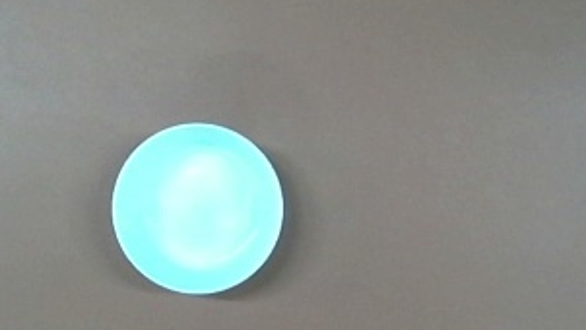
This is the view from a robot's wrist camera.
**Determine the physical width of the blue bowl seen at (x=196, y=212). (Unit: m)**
Looks like 0.124 m.

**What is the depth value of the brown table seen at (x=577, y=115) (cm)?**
Somewhere near 56.5 cm.

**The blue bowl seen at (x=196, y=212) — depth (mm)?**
Roughly 565 mm from the viewpoint.

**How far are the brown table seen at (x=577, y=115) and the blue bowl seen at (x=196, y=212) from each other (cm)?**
Around 29.6 cm, point to point.

